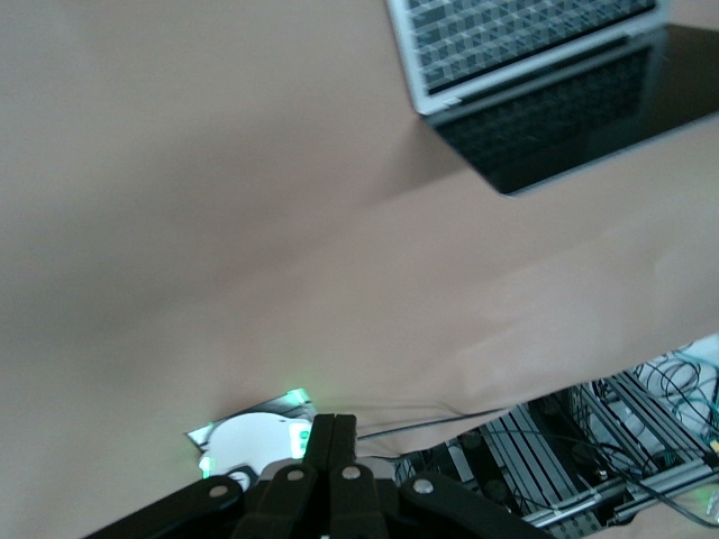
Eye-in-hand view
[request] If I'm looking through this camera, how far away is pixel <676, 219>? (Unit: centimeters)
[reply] It's 65 centimeters away.
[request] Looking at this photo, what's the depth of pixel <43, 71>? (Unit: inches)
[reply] That's 16 inches.
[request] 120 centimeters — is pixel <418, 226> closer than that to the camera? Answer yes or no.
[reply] yes
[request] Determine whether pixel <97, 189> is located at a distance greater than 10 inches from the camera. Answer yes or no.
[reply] yes
